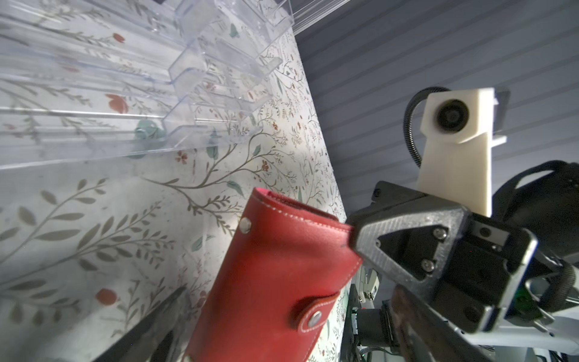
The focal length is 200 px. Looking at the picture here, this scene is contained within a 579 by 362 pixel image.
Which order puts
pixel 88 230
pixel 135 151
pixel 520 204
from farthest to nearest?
pixel 520 204
pixel 135 151
pixel 88 230

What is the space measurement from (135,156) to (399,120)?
0.666 metres

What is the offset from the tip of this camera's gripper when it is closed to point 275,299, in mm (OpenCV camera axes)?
(-7, 4, 5)

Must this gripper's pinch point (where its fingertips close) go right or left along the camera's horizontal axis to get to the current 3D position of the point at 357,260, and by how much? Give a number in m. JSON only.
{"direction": "right", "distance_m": 0.037}

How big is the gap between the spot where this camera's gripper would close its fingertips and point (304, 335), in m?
0.034

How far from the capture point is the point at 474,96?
0.121 meters

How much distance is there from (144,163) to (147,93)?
0.051m

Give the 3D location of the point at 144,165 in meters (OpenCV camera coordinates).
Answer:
(-0.095, -0.009, 0.133)

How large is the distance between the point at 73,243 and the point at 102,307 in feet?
0.105

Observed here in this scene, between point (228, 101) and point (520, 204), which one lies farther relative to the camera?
point (228, 101)

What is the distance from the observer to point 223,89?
0.230 meters

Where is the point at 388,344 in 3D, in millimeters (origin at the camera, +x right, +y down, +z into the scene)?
(187, 289, 384)

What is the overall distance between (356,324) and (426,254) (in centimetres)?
37.3

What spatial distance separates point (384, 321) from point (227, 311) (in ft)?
1.367

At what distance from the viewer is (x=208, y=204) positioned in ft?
0.565

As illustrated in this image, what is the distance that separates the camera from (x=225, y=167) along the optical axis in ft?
0.662

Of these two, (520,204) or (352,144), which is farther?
(352,144)

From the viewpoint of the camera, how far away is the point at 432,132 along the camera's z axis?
0.475 ft

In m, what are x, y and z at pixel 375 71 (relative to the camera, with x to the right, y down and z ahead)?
(0.261, -0.310, 0.618)

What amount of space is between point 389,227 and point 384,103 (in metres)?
0.616

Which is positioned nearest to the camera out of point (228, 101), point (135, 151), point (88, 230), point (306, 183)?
point (88, 230)

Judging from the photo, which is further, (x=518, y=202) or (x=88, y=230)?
(x=518, y=202)

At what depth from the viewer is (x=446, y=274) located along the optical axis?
131mm

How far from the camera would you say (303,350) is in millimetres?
116

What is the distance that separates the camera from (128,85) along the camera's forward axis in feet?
0.444

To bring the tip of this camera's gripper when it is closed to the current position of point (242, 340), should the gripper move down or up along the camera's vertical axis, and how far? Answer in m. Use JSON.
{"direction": "down", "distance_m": 0.025}

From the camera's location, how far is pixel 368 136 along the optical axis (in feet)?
2.138
